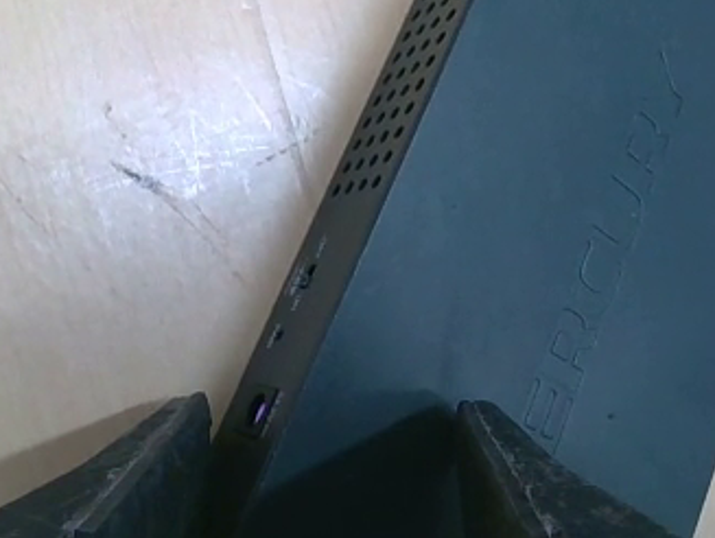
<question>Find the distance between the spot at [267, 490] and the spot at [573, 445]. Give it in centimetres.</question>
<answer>6.3cm.</answer>
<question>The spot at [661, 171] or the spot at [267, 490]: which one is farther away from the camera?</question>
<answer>The spot at [661, 171].</answer>
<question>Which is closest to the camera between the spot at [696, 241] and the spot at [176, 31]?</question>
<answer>The spot at [176, 31].</answer>
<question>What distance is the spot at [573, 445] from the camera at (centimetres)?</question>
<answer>16.1cm.</answer>
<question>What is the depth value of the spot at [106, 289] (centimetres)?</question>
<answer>14.5cm.</answer>
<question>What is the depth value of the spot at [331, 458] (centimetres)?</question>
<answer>13.7cm.</answer>
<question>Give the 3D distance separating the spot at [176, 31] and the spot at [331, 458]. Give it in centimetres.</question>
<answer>7.8cm.</answer>
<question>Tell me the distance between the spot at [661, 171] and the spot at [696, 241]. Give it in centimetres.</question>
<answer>1.7cm.</answer>
